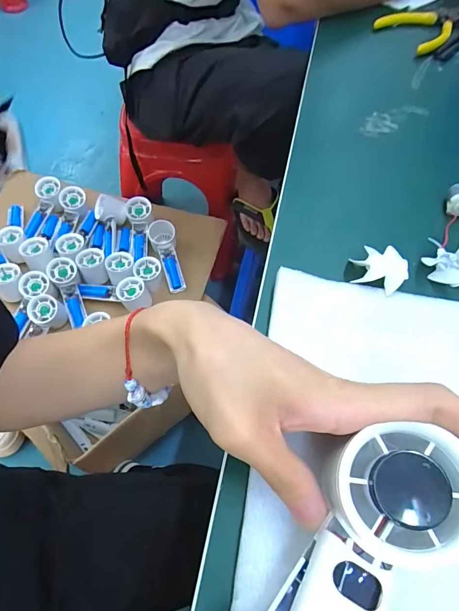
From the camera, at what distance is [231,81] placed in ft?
1.66

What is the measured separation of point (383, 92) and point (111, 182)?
3.647 feet

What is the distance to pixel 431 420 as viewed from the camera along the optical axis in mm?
150

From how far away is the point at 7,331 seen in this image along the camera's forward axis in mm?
270

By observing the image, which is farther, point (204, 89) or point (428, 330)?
point (204, 89)

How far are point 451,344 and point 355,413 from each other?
155 millimetres

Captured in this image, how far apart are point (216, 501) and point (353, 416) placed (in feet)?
0.32

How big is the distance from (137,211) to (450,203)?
65.4 cm

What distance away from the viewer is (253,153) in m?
0.59

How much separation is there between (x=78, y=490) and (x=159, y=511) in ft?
0.28

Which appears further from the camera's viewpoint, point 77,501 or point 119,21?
point 119,21

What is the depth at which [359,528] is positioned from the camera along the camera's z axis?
14.4cm

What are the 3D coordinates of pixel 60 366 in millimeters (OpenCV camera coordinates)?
(-111, 41, 236)

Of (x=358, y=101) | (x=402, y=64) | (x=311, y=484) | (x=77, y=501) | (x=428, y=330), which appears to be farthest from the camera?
(x=402, y=64)

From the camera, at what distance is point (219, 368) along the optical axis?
0.16 metres

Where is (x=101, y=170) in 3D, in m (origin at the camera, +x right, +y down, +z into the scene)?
(-0.457, -0.472, 1.345)

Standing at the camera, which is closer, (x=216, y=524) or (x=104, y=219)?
(x=216, y=524)

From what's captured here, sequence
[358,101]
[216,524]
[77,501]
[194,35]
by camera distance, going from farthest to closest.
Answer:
1. [194,35]
2. [358,101]
3. [77,501]
4. [216,524]

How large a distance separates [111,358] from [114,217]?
2.215 ft

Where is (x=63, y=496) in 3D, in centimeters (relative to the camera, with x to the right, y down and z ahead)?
(-16.7, 19.3, 34.8)

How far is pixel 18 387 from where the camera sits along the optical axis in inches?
9.66

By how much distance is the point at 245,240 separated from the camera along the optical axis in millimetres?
856

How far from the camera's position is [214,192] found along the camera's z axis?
0.92m
